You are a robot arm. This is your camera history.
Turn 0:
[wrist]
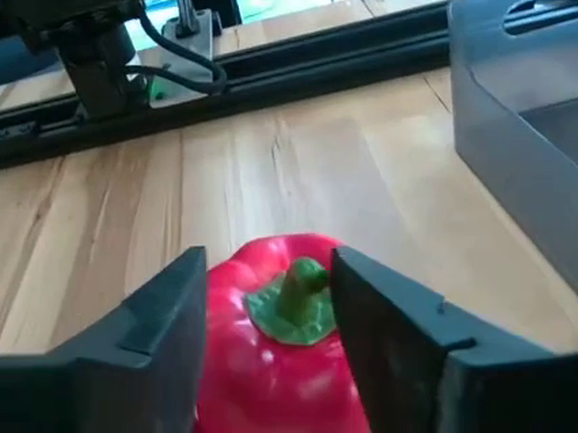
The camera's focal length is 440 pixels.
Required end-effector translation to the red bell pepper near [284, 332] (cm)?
0.2 centimetres right, 1.9 centimetres down, 0.2 centimetres back
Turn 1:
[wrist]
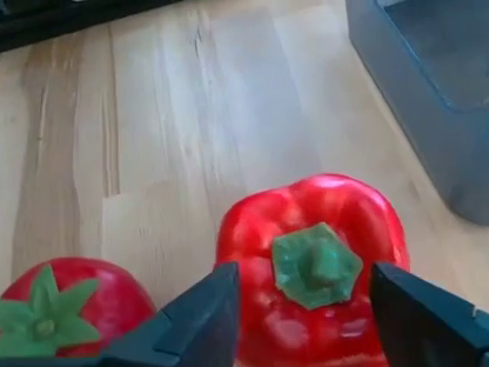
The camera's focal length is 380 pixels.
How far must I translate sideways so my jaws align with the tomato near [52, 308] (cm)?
9.2 centimetres left
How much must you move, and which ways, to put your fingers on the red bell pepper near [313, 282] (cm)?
0.0 centimetres right, 0.3 centimetres down, 0.2 centimetres forward
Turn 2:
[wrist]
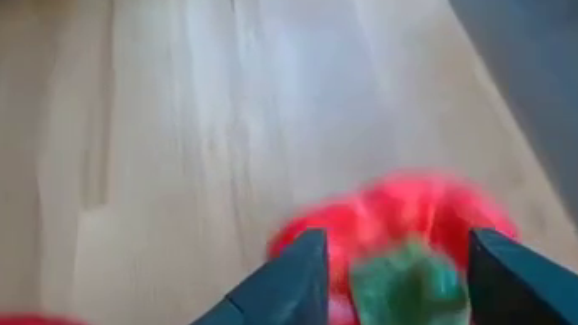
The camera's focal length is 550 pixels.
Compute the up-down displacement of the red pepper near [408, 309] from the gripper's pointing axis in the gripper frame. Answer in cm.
2.7 centimetres down
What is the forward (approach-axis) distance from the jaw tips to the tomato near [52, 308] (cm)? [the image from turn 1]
Around 2.1 centimetres
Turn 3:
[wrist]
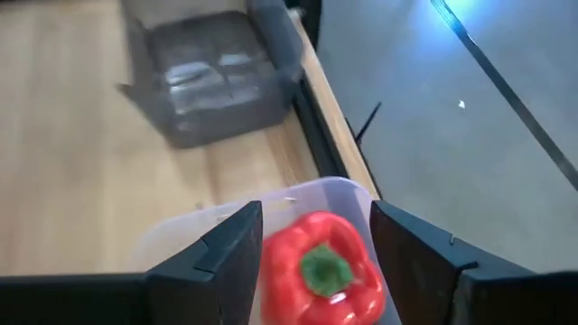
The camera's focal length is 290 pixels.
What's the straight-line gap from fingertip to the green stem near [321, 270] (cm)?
Around 5.8 centimetres
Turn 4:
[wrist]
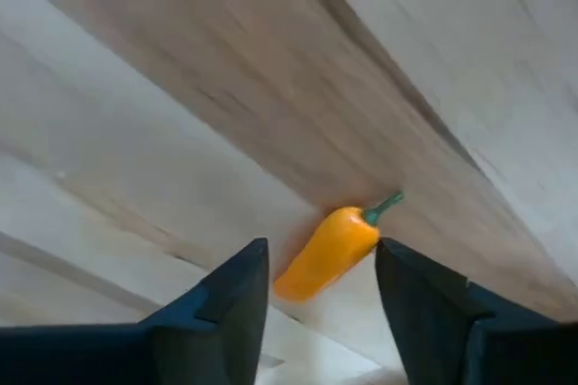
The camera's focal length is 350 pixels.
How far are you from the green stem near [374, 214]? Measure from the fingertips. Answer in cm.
Around 1.8 centimetres
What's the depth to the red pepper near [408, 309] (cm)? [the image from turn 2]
Around 13.6 centimetres
